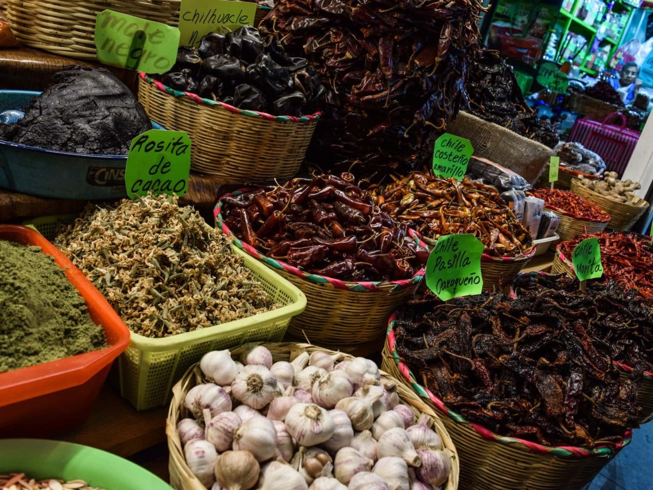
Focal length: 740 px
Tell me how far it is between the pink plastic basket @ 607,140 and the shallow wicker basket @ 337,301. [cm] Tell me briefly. About 304.4 centimetres.
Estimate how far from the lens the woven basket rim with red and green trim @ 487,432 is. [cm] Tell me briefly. Roughly 104.0 centimetres.
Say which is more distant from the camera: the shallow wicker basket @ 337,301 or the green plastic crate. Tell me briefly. Looks like the shallow wicker basket.
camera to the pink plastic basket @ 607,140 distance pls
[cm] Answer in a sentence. I'd estimate 377.9 centimetres.
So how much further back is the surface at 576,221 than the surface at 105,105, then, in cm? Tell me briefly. Roughly 96.8 centimetres.
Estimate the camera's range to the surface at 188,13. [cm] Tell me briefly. 139.3 centimetres, roughly.
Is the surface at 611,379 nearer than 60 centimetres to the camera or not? no
